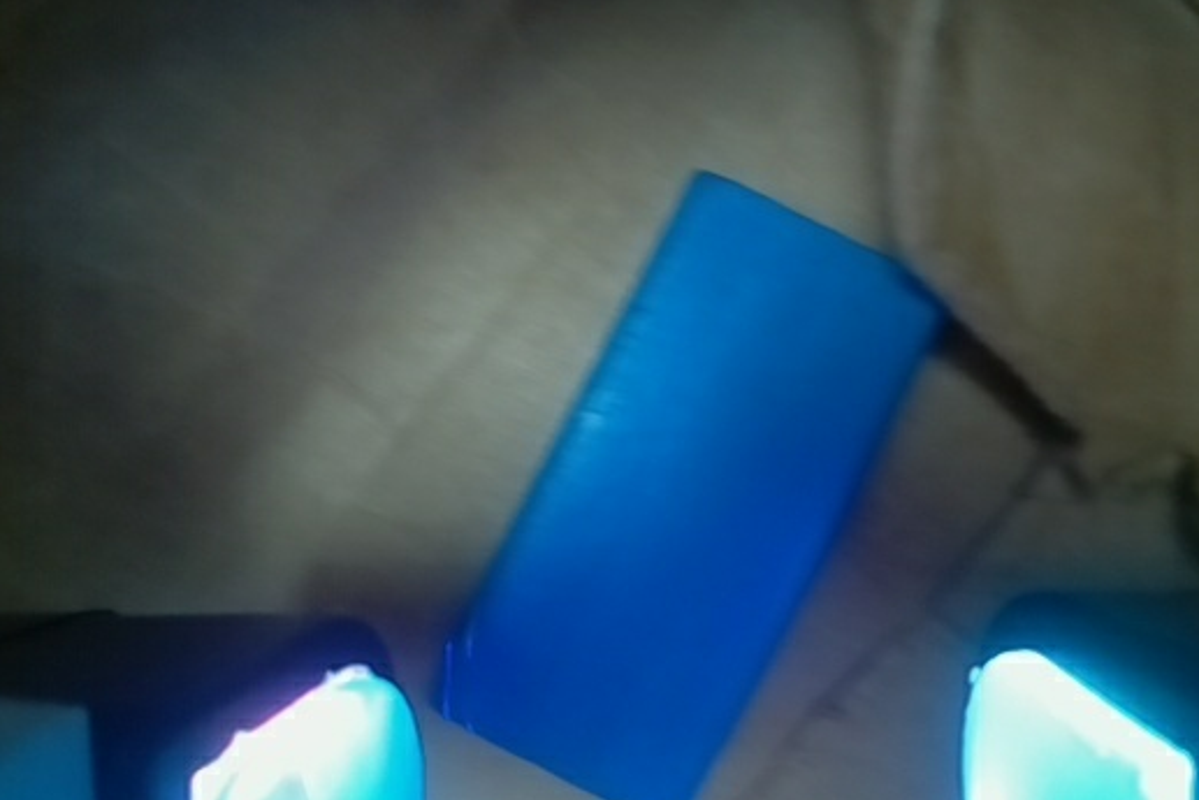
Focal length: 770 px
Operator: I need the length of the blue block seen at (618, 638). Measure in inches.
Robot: 2.4 in.
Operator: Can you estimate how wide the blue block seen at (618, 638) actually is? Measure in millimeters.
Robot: 29 mm.
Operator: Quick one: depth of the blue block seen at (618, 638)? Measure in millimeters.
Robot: 74 mm.
